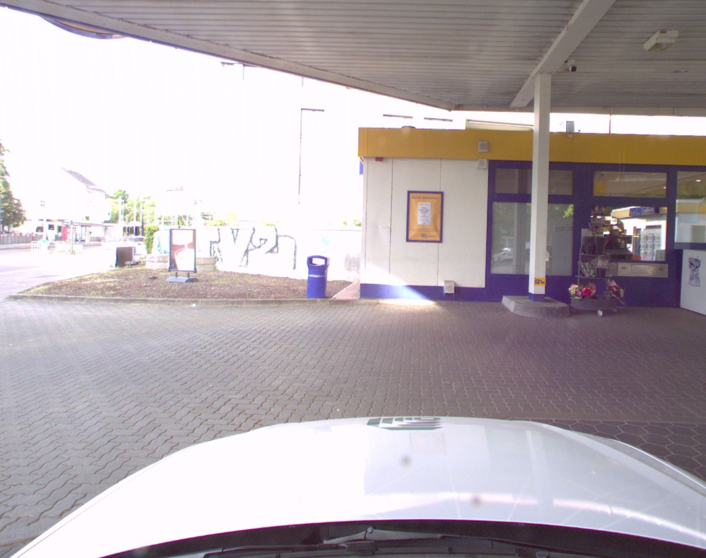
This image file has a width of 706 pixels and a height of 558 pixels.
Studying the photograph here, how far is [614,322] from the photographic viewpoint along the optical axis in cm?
717

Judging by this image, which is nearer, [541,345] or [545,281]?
[541,345]

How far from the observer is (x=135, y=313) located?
31.0 feet

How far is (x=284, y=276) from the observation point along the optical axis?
1651cm

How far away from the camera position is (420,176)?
9.15 metres

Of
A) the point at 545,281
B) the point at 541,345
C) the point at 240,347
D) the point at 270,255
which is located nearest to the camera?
the point at 541,345

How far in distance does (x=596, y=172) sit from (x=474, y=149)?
9.39 feet

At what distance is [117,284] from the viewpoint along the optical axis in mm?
13142

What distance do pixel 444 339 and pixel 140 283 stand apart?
32.7 feet

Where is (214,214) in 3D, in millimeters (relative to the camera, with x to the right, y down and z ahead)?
(-11274, -5355, 38230)

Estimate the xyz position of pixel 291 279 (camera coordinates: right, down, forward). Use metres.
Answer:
(-2.02, 0.00, 15.71)

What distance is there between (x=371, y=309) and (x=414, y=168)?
2.99 meters

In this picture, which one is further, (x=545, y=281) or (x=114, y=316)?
(x=114, y=316)

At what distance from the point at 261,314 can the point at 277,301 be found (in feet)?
3.37

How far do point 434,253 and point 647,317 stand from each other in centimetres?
408

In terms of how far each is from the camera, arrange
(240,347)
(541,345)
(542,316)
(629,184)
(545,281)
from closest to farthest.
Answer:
(541,345) → (240,347) → (542,316) → (545,281) → (629,184)

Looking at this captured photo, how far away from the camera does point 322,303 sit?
9589 mm

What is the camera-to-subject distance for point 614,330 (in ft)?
21.9

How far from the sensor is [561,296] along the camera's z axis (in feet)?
29.3

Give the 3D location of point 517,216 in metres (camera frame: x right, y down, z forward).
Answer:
(3.43, -1.27, 8.94)

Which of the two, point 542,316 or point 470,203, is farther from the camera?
point 470,203

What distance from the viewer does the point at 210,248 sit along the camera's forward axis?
19.8 meters

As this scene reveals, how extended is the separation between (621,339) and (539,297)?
1966 mm
